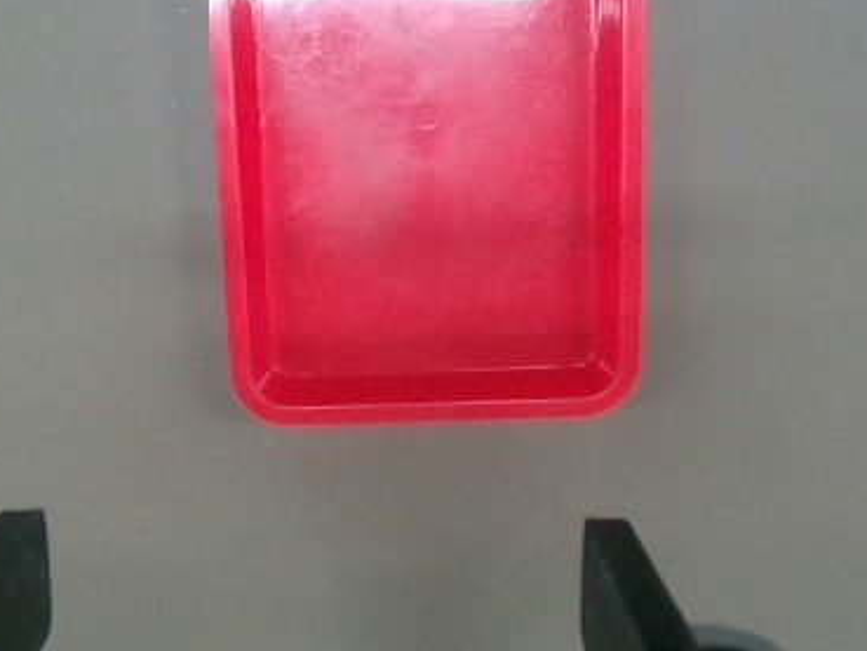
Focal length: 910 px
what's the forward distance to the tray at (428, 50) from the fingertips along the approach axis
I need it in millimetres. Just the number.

432

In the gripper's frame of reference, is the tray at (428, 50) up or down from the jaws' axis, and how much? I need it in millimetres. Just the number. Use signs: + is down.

-109

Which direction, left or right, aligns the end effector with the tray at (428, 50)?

right

